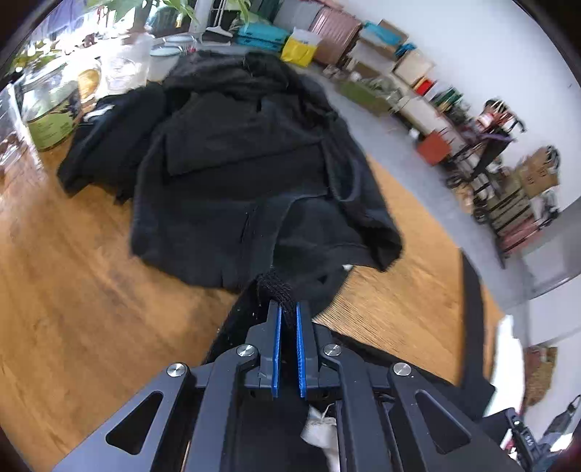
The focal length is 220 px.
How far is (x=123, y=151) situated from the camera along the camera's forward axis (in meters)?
0.17

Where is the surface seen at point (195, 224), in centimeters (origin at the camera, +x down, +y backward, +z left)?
(-2.1, -18.6, 8.1)

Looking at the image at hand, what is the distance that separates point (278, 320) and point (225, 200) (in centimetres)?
13.2

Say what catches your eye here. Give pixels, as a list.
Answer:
- round wooden table [73, 291]

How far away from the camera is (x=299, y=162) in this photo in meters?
0.23

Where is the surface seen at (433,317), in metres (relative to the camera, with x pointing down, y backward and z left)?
(0.104, -0.278, -0.221)

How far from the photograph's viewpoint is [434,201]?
49.06 inches

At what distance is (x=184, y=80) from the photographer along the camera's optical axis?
0.18 meters

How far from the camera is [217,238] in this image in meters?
0.19

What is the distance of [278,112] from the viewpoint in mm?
223

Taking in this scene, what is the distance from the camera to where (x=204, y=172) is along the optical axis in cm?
19.2

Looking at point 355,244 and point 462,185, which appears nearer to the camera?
point 355,244

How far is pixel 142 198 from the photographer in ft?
0.57

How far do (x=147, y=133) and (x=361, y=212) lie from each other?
23.3cm

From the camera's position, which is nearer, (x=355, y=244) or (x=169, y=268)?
(x=169, y=268)

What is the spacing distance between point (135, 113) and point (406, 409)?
0.972 ft

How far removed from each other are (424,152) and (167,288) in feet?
6.38

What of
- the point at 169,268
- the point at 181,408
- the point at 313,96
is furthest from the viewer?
the point at 313,96
